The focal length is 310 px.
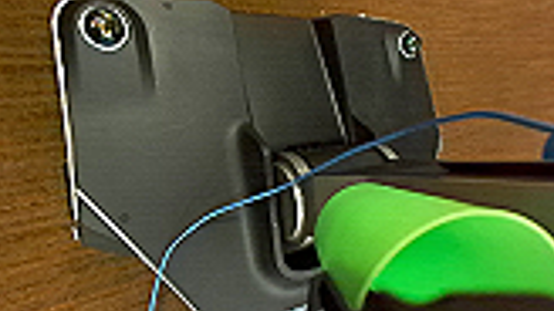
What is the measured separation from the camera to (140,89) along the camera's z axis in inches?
15.47

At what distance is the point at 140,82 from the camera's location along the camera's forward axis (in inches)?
15.51

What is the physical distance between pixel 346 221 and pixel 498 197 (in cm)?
9.1

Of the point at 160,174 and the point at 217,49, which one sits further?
the point at 217,49

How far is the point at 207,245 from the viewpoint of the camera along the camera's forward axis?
1.285 ft

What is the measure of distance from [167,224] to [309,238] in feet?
0.575

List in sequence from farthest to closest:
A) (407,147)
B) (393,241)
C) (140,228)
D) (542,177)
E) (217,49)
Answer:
(407,147) > (217,49) > (140,228) > (542,177) > (393,241)

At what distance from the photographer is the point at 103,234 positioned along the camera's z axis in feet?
1.250

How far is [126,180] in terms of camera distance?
0.370 meters

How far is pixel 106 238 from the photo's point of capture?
38.4 centimetres

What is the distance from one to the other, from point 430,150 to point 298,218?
1.278 feet

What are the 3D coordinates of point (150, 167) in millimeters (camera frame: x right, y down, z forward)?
(-157, 15, 384)

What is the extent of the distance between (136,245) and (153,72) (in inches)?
8.55

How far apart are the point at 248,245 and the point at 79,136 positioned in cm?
24.2

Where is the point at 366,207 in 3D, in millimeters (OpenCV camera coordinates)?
(50, 29, 170)

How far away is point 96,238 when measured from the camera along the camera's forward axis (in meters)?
0.384

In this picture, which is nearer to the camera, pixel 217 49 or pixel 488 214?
pixel 488 214

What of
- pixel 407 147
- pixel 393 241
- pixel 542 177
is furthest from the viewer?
pixel 407 147

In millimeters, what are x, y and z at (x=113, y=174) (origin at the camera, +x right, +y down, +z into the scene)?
(-194, 22, 366)

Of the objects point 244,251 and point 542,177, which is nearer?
point 542,177

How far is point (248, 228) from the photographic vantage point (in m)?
0.412

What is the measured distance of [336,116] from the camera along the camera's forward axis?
0.559m

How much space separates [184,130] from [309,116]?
223 mm
